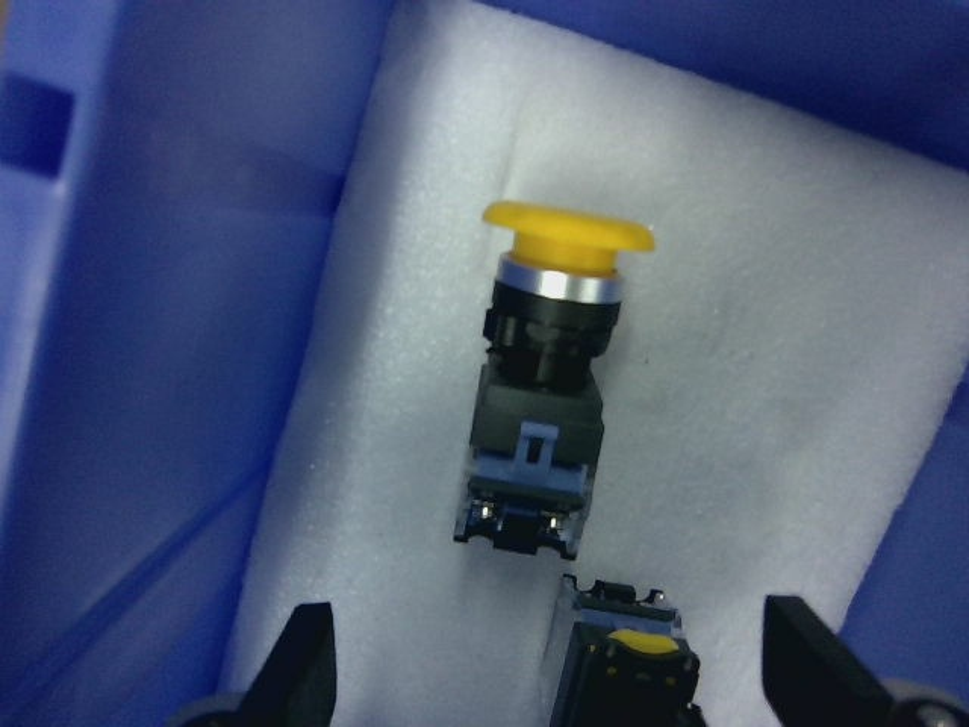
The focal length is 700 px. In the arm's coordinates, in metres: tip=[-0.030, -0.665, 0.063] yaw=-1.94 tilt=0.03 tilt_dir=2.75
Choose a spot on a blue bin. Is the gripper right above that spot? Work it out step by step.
Blue bin: pixel (179, 135)
Going straight down, the gripper lands at: (533, 552)
Error right in the image ≈ -0.053 m
Error up in the image ≈ 0.098 m
Image right, in the arm's axes = (cos(yaw), sin(yaw)) = (cos(-1.94), sin(-1.94)) = (-0.361, -0.933)
Image up, in the arm's axes = (-sin(yaw), cos(yaw)) = (0.933, -0.361)
Move = error right × image right + error up × image up = -0.053 × (-0.361, -0.933) + 0.098 × (0.933, -0.361) = (0.111, 0.014) m
Target = tip + move = (-0.030, -0.665) + (0.111, 0.014) = (0.081, -0.651) m
Length of the move = √(0.111² + 0.014²) = 0.112 m
Lined up (within 0.02 m)? 0.112 ≥ 0.02, so no
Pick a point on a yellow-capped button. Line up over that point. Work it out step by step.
Yellow-capped button: pixel (567, 241)
Going straight down, the gripper lands at: (533, 552)
Error right in the image ≈ 0.006 m
Error up in the image ≈ 0.085 m
Image right, in the arm's axes = (cos(yaw), sin(yaw)) = (cos(-1.94), sin(-1.94)) = (-0.361, -0.933)
Image up, in the arm's axes = (-sin(yaw), cos(yaw)) = (0.933, -0.361)
Move = error right × image right + error up × image up = 0.006 × (-0.361, -0.933) + 0.085 × (0.933, -0.361) = (0.077, -0.036) m
Target = tip + move = (-0.030, -0.665) + (0.077, -0.036) = (0.047, -0.701) m
Length of the move = √(0.077² + (-0.036)²) = 0.085 m
Already lined up (within 0.02 m)? 0.085 ≥ 0.02, so no
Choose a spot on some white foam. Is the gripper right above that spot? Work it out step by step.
White foam: pixel (778, 371)
Going straight down, the gripper lands at: (533, 552)
Error right in the image ≈ 0.066 m
Error up in the image ≈ 0.050 m
Image right, in the arm's axes = (cos(yaw), sin(yaw)) = (cos(-1.94), sin(-1.94)) = (-0.361, -0.933)
Image up, in the arm's axes = (-sin(yaw), cos(yaw)) = (0.933, -0.361)
Move = error right × image right + error up × image up = 0.066 × (-0.361, -0.933) + 0.050 × (0.933, -0.361) = (0.023, -0.080) m
Target = tip + move = (-0.030, -0.665) + (0.023, -0.080) = (-0.007, -0.745) m
Length of the move = √(0.023² + (-0.080)²) = 0.083 m
Lined up (within 0.02 m)? 0.083 ≥ 0.02, so no
